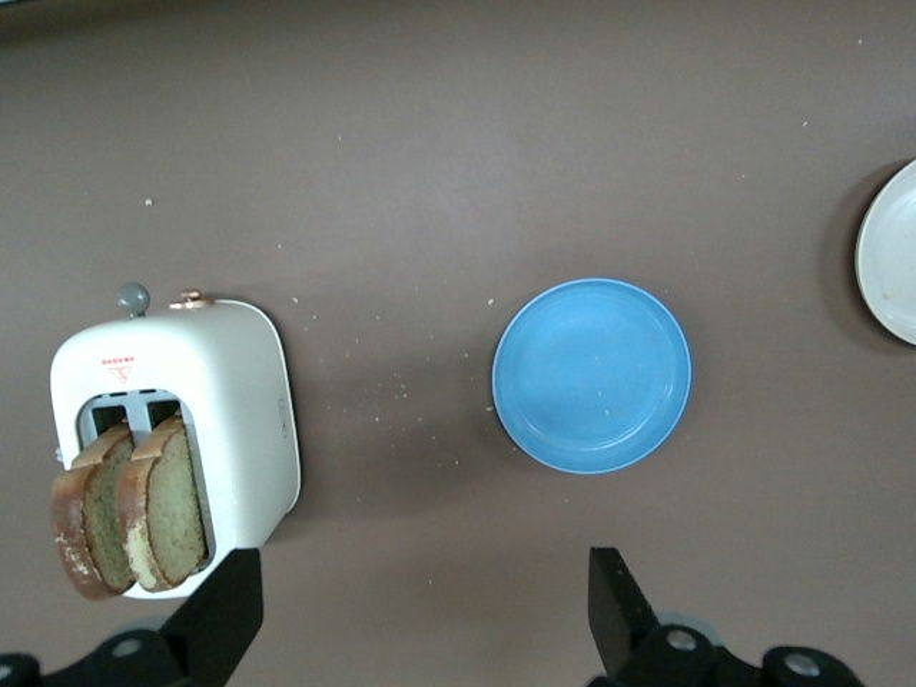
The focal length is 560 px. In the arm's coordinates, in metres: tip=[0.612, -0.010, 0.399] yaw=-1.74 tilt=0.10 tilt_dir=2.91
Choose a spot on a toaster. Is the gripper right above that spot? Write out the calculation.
Toaster: at (205, 358)
Where the gripper would land: (454, 336)
Offset right in the picture ~ -0.182 m
Offset up in the picture ~ 0.014 m (measured in the arm's xy plane; from this camera angle, the point appears below the landing spot)
Picture right, in the arm's axes = (cos(yaw), sin(yaw)) = (cos(-1.74), sin(-1.74)) = (-0.168, -0.986)
Picture up, in the arm's axes = (-sin(yaw), cos(yaw)) = (0.986, -0.168)
Move = offset right * picture right + offset up * picture up = -0.182 * (-0.168, -0.986) + 0.014 * (0.986, -0.168) = (0.044, 0.177) m
Target = tip + move = (0.612, -0.010) + (0.044, 0.177) = (0.656, 0.167) m
Distance to move = sqrt(0.044**2 + 0.177**2) = 0.182 m
Lined up (within 0.02 m)? 0.182 >= 0.02, so no
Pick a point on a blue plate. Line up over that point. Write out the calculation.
Blue plate: at (593, 357)
Where the gripper would land: (454, 336)
Offset right in the picture ~ 0.140 m
Offset up in the picture ~ -0.025 m
Picture right, in the arm's axes = (cos(yaw), sin(yaw)) = (cos(-1.74), sin(-1.74)) = (-0.168, -0.986)
Picture up, in the arm's axes = (-sin(yaw), cos(yaw)) = (0.986, -0.168)
Move = offset right * picture right + offset up * picture up = 0.140 * (-0.168, -0.986) + (-0.025) * (0.986, -0.168) = (-0.048, -0.134) m
Target = tip + move = (0.612, -0.010) + (-0.048, -0.134) = (0.564, -0.144) m
Distance to move = sqrt((-0.048)**2 + (-0.134)**2) = 0.142 m
Lined up already (within 0.02 m)? 0.142 >= 0.02, so no
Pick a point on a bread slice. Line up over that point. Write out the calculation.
Bread slice: at (83, 515)
Where the gripper would land: (454, 336)
Offset right in the picture ~ -0.238 m
Offset up in the picture ~ -0.075 m
Picture right, in the arm's axes = (cos(yaw), sin(yaw)) = (cos(-1.74), sin(-1.74)) = (-0.168, -0.986)
Picture up, in the arm's axes = (-sin(yaw), cos(yaw)) = (0.986, -0.168)
Move = offset right * picture right + offset up * picture up = -0.238 * (-0.168, -0.986) + (-0.075) * (0.986, -0.168) = (-0.034, 0.247) m
Target = tip + move = (0.612, -0.010) + (-0.034, 0.247) = (0.578, 0.237) m
Distance to move = sqrt((-0.034)**2 + 0.247**2) = 0.249 m
Lined up already (within 0.02 m)? 0.249 >= 0.02, so no
